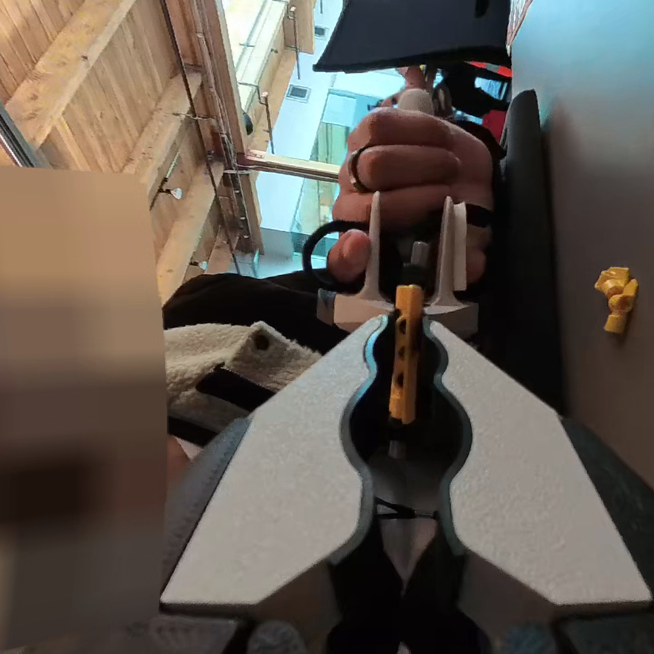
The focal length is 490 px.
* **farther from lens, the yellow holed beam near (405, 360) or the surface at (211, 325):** The surface at (211, 325).
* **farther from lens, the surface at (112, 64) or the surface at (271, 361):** The surface at (112, 64).
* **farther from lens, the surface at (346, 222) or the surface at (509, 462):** The surface at (346, 222).
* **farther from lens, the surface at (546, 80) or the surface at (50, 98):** The surface at (50, 98).
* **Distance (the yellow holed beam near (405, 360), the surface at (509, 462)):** 6.7 cm.
